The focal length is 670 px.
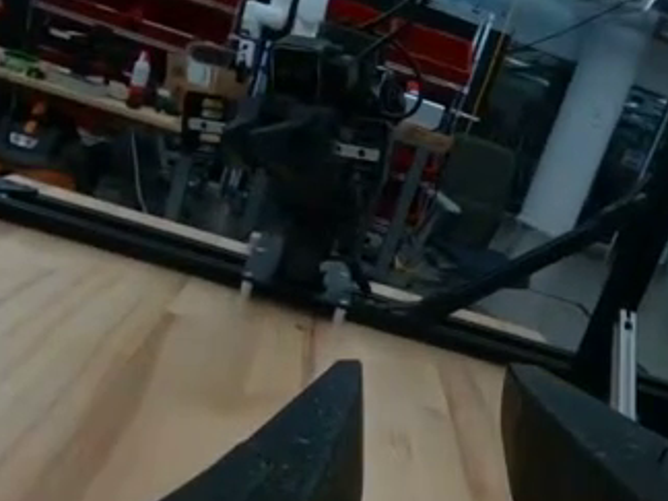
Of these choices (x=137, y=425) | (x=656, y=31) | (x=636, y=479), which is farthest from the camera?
(x=656, y=31)

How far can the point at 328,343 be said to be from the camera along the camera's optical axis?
0.73 meters

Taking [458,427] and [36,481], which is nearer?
[36,481]

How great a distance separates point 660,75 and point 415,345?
515.8 cm

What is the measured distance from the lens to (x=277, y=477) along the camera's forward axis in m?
0.07

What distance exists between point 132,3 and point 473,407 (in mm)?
3861

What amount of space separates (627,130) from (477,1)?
1552 millimetres

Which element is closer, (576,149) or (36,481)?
(36,481)

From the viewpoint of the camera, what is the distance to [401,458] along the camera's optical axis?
1.755 ft

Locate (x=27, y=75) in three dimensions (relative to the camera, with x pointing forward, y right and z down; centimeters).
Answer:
(322.3, -141.5, -81.2)

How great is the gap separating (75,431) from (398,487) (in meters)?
0.23

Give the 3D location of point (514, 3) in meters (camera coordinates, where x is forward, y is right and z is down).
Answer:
(5.018, 1.369, -1.865)

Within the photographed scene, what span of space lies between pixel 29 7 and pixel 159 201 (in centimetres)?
133.4

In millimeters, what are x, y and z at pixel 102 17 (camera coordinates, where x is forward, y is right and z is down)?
(3876, -1290, -1303)

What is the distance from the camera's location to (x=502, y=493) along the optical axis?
1.735 ft

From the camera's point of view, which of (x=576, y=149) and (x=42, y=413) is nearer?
(x=42, y=413)

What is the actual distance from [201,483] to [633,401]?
2.509 ft

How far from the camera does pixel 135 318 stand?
25.24 inches

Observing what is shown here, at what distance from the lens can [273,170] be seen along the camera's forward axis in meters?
0.56

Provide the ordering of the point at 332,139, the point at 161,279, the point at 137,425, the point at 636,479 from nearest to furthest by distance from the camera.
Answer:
the point at 636,479, the point at 137,425, the point at 332,139, the point at 161,279

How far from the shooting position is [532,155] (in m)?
5.16

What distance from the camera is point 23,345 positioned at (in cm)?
52.6

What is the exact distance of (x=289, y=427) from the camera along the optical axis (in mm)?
78
